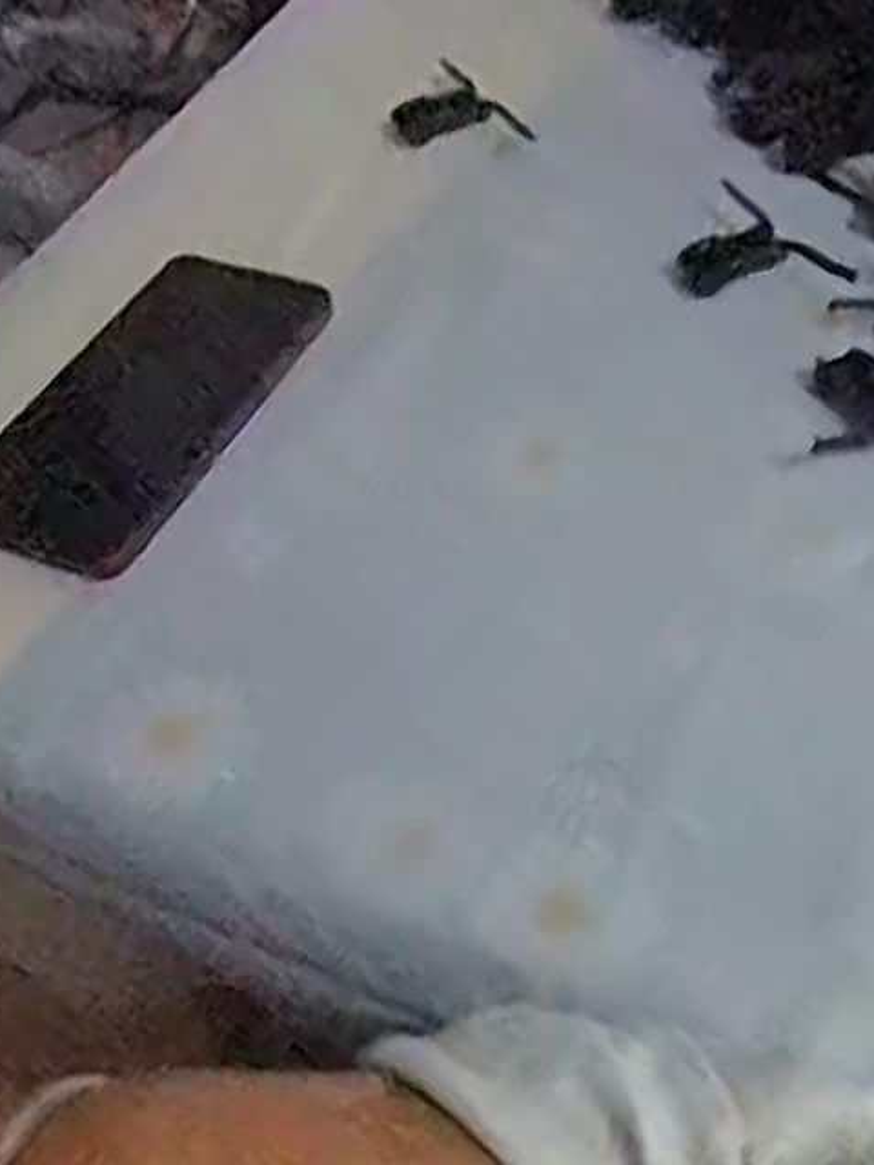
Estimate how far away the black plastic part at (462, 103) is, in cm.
64.7
